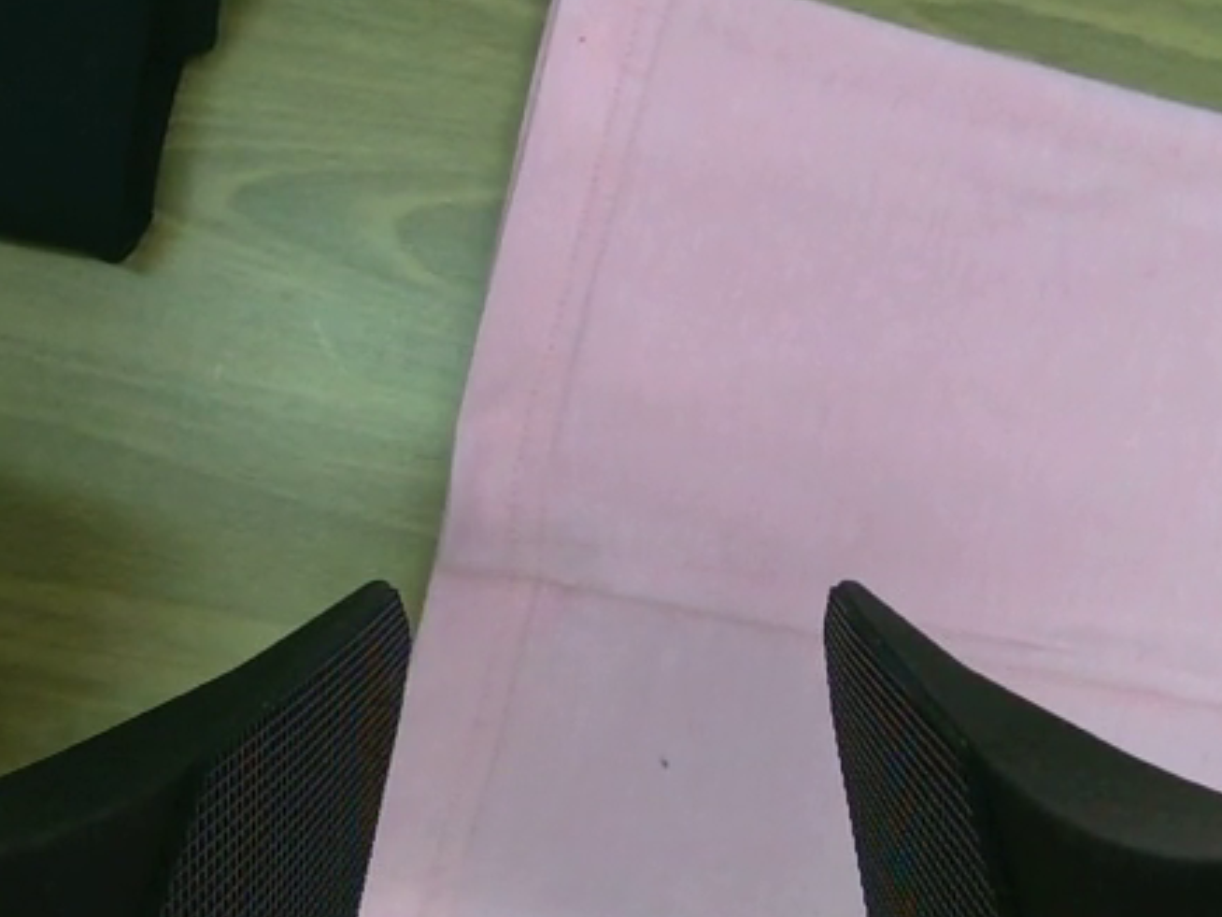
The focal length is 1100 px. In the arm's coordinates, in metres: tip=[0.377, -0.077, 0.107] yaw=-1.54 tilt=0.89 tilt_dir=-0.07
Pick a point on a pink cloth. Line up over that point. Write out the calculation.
Pink cloth: pixel (1156, 391)
Going straight down, the gripper lands at: (579, 547)
Gap right in the image ≈ 0.138 m
Gap up in the image ≈ 0.035 m
Image right, in the arm's axes = (cos(yaw), sin(yaw)) = (cos(-1.54), sin(-1.54)) = (0.031, -1.000)
Image up, in the arm's axes = (-sin(yaw), cos(yaw)) = (1.000, 0.031)
Move = gap right · image right + gap up · image up = 0.138 · (0.031, -1.000) + 0.035 · (1.000, 0.031) = (0.039, -0.137) m
New position = tip + move = (0.377, -0.077) + (0.039, -0.137) = (0.416, -0.214) m
Distance to move = √(0.039² + (-0.137)²) = 0.142 m
Lined up to begin with (within 0.02 m)? 0.142 ≥ 0.02, so no
